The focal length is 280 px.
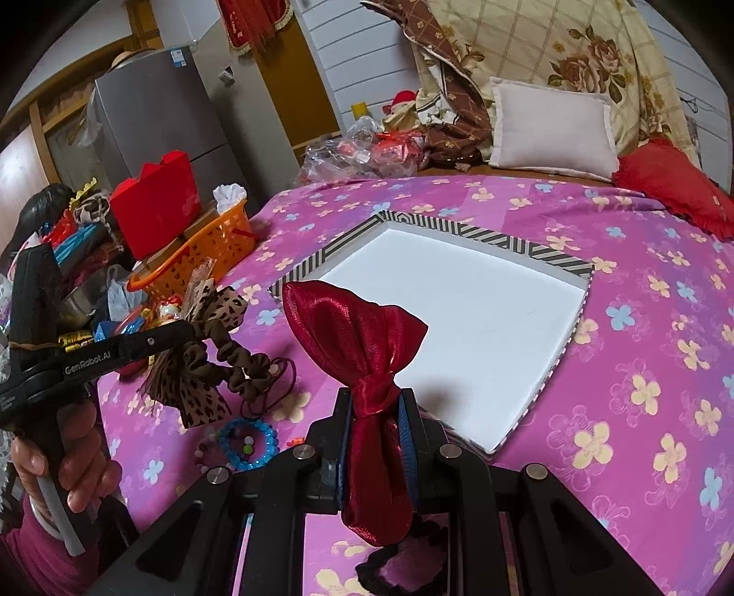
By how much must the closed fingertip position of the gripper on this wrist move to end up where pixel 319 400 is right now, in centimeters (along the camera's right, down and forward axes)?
(-4.8, 3.4, 12.8)

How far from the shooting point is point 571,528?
43 mm

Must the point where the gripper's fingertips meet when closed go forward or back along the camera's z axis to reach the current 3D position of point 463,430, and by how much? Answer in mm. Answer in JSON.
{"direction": "forward", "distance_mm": 67}

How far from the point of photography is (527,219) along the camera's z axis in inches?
13.98

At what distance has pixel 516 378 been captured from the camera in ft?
0.691

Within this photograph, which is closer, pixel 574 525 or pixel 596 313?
pixel 574 525

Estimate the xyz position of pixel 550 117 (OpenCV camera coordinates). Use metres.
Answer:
(0.531, -0.614, 0.529)

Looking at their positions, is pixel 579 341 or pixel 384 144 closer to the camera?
pixel 579 341

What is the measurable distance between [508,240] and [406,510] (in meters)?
0.307

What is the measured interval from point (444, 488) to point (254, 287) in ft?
1.423

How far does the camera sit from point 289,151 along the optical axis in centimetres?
128.5

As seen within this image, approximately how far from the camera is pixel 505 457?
0.171 meters

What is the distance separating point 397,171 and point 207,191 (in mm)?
932

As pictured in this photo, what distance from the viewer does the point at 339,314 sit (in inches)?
4.69

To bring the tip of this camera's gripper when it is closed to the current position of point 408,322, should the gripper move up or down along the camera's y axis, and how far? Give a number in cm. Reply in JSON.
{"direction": "up", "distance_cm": 3.8}

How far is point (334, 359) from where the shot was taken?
0.117 metres

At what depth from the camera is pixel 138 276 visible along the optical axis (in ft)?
1.506

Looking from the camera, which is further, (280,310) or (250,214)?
(250,214)

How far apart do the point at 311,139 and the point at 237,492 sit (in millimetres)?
1492

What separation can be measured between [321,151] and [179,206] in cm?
53.3

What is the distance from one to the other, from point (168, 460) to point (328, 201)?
664 mm

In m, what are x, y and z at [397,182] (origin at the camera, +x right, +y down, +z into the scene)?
(0.073, -0.364, 0.651)

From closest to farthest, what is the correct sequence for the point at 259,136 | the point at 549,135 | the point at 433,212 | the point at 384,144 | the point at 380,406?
the point at 380,406 < the point at 433,212 < the point at 549,135 < the point at 384,144 < the point at 259,136

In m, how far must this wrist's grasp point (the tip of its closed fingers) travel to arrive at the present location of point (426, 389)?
0.115

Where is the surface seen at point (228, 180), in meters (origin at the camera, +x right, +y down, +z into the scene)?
(-0.705, -0.732, 1.156)

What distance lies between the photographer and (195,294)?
0.686 ft

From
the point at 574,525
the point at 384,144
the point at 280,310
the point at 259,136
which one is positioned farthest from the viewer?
the point at 259,136
